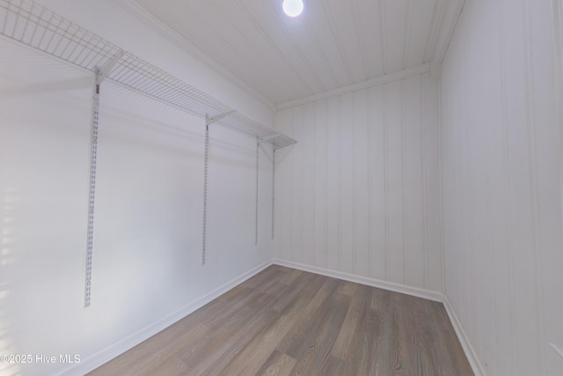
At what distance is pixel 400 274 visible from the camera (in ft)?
6.60

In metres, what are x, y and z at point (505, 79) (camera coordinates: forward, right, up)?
(0.81, 0.97, 0.47)

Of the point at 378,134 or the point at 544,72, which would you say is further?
the point at 378,134

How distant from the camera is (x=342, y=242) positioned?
2328 millimetres

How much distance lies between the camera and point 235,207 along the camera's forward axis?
2.16 m

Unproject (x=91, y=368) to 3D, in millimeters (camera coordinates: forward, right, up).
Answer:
(1095, -1112, -1053)

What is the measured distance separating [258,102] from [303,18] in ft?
3.99

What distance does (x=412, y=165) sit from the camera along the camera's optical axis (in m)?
1.99

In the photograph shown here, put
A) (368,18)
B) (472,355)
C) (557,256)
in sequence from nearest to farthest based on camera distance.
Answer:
(557,256), (472,355), (368,18)

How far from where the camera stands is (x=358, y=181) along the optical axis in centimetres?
225

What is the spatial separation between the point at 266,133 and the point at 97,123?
158cm

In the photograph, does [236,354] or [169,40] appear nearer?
[236,354]

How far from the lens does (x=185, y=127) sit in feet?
5.37

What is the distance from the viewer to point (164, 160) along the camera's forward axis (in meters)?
1.49

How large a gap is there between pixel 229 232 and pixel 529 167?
2.10 metres

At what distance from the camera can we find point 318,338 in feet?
4.50

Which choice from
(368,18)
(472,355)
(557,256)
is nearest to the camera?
(557,256)

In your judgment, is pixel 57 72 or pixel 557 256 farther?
pixel 57 72

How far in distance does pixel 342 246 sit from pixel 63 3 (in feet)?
9.55

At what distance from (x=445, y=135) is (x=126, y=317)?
2.89 meters

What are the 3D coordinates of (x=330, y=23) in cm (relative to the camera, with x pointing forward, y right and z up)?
(145, 38, 127)

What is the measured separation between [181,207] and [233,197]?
61cm

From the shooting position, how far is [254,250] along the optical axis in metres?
2.44
